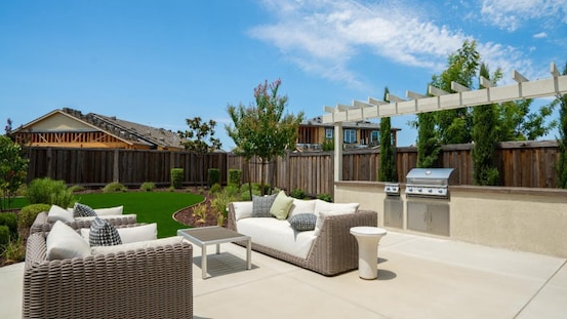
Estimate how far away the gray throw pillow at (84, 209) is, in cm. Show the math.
Endpoints: (72, 212), (95, 212)
Actual size ≈ 30.7 cm
Size in the image = 95 − 72 = 23 px
Focal length ≈ 330 px
Depth = focal length × actual size / size in the image = 330 × 30.7 / 23 = 440.5 cm
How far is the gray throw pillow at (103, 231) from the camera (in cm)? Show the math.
Endpoints: (88, 240), (121, 240)
Actual size ≈ 30.7 cm
Size in the image = 121 − 88 = 33 px
Depth = focal length × actual size / size in the image = 330 × 30.7 / 33 = 307.0 cm
